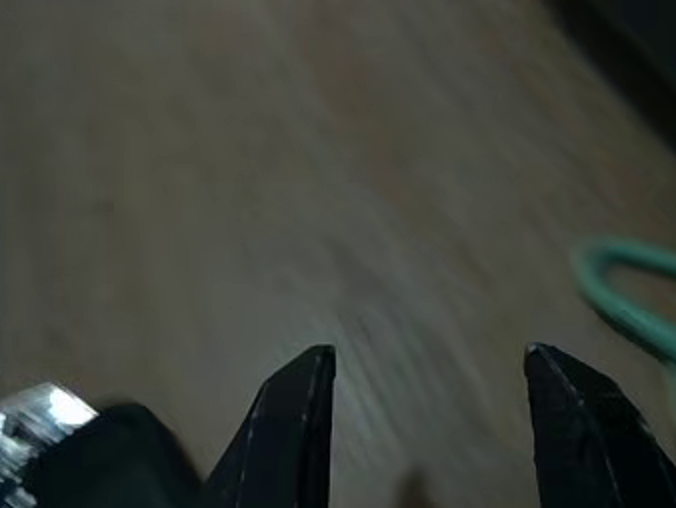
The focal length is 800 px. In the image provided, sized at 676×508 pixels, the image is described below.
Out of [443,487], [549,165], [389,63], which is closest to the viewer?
[443,487]

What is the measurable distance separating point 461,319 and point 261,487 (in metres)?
0.079

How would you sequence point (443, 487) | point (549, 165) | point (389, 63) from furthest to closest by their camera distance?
point (389, 63) → point (549, 165) → point (443, 487)

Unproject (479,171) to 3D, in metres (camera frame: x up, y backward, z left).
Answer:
(0.017, -0.165, -0.029)

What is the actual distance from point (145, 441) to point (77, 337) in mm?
32

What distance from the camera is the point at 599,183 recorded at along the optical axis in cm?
15.6

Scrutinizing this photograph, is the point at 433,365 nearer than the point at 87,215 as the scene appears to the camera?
Yes

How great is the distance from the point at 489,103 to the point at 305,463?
110 mm

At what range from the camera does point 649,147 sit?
156mm

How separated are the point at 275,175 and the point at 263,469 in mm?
102

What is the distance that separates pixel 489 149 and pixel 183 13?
87 millimetres

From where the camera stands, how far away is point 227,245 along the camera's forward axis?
0.169 metres

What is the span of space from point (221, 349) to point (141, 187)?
0.152 ft

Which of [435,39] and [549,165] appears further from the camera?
[435,39]

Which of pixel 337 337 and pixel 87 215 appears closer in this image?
pixel 337 337

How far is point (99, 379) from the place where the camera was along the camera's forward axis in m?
0.164

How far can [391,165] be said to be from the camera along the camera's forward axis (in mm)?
171

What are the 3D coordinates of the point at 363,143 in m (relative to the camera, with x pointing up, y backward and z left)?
(0.024, -0.175, -0.006)

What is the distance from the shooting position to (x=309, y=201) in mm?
171

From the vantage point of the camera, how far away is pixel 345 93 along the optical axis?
182 millimetres

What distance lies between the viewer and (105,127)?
0.195 meters

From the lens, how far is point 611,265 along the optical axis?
0.147 m

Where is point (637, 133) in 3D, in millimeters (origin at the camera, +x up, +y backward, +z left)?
(24, -159, -59)
